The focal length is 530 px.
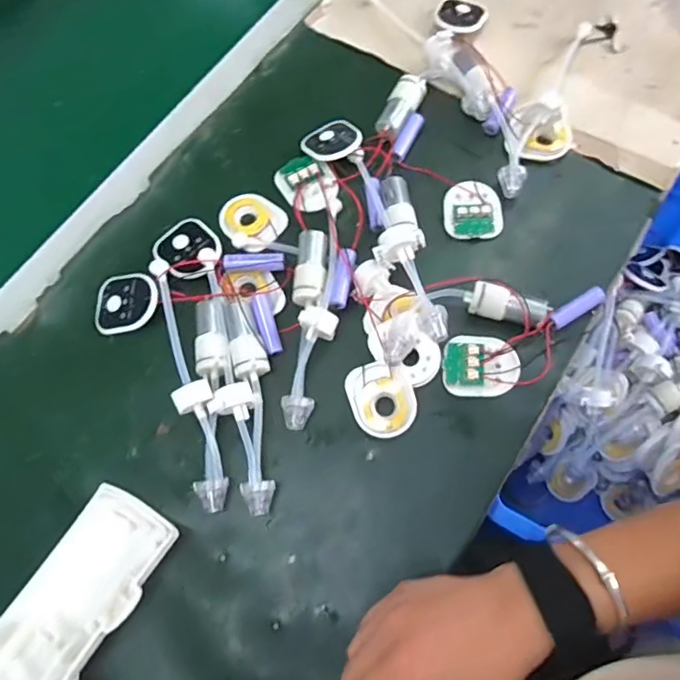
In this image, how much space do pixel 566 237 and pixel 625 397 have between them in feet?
0.609

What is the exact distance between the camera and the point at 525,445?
0.395 metres

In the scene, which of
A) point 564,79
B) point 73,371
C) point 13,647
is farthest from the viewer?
point 564,79

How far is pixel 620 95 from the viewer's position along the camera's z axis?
0.492m

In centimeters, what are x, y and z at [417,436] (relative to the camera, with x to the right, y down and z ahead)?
(6.0, 7.4, 40.1)

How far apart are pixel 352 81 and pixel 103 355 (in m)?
0.355

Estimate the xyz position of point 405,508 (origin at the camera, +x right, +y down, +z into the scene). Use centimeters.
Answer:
(4.9, 12.5, 38.7)

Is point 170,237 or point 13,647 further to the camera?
point 170,237

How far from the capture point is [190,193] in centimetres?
50.3

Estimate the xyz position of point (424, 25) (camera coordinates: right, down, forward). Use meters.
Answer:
(0.089, -0.325, 0.547)

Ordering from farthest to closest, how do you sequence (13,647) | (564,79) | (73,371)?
(564,79), (73,371), (13,647)

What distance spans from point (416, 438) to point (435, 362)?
2.39 inches

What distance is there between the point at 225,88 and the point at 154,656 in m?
0.498

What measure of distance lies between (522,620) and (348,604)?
0.139 meters

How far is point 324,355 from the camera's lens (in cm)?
42.8

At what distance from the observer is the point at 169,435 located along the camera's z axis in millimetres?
424

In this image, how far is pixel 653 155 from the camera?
47.2 cm

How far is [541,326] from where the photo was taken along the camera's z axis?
41.1 cm

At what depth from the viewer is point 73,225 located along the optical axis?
0.492 meters

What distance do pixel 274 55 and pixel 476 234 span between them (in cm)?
29.2

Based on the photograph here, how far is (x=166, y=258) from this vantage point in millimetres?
466
